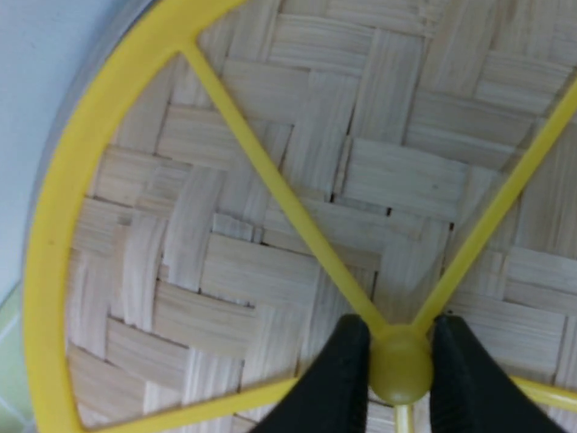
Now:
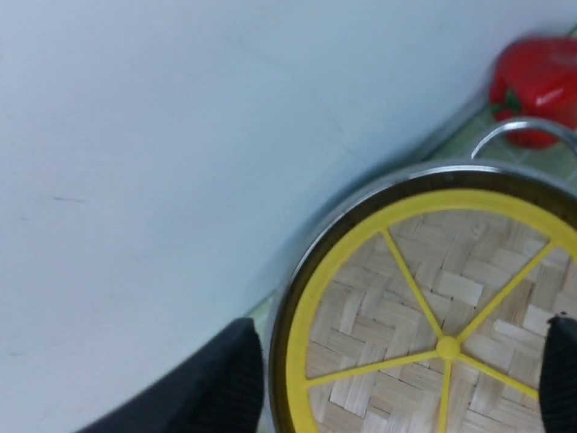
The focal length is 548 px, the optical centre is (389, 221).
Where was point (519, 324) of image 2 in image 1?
[570, 250]
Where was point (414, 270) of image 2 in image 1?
[286, 145]
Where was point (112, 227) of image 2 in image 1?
out of view
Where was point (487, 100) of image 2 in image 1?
out of view
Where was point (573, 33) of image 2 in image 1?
out of view
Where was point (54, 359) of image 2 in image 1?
out of view
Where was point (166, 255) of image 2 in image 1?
out of view
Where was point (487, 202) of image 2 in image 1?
out of view
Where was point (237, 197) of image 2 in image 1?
out of view
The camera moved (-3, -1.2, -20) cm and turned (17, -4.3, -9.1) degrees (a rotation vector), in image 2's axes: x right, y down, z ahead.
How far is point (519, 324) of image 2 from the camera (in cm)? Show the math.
Same point in image 1: (570, 250)
Lens distortion: small
With the camera's turn undone = (570, 250) rotated by (-17, 4.3, 9.1) degrees = (611, 459)
Parallax in y = 459 − 324 = 135 px
Pixels from centre = 459 − 221 = 238 px
Depth = (focal length × move down − pixels from centre × move ahead) ÷ parallax = (548 × (-1.2) − 238 × (-20)) ÷ 135 = (-657.6 − (-4760)) ÷ 135 = 4102.4 ÷ 135 = 30.4 cm
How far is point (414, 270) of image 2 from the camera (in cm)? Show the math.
Same point in image 1: (286, 145)
Lens distortion: small
With the camera's turn undone = (286, 145) rotated by (-17, 4.3, 9.1) degrees = (328, 296)
Parallax in x = 328 − 414 = -86 px
Pixels from centre = 328 − 389 = -61 px
Depth = (focal length × move right − pixels from centre × move ahead) ÷ parallax = (548 × (-3) − (-61) × (-20)) ÷ (-86) = (-1644 − 1220) ÷ (-86) = -2864 ÷ (-86) = 33.3 cm
